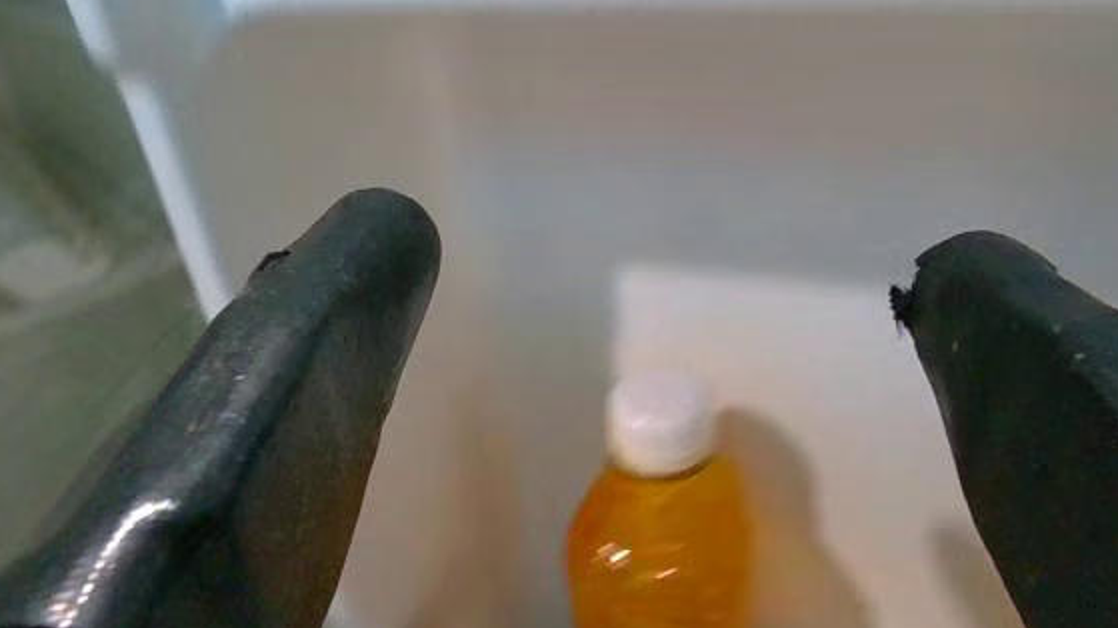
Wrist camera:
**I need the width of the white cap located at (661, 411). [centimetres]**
3.2 centimetres

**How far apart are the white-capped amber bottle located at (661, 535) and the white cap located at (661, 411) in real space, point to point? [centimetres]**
3.9 centimetres

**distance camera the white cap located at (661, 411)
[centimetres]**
22.9 centimetres

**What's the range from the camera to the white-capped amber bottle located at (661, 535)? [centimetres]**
23.6 centimetres

